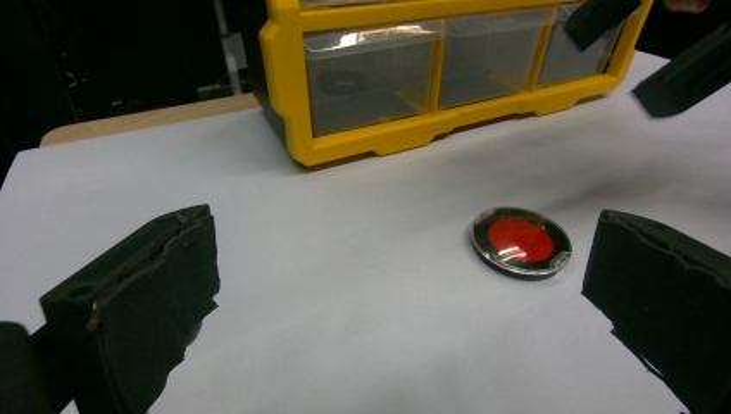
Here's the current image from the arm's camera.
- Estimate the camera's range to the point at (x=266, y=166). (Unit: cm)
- 32.4 cm
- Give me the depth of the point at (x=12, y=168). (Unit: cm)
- 32.4 cm
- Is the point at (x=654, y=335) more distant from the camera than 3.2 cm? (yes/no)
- yes
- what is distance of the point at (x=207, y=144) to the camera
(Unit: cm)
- 35.4 cm
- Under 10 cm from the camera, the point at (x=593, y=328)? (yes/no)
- no
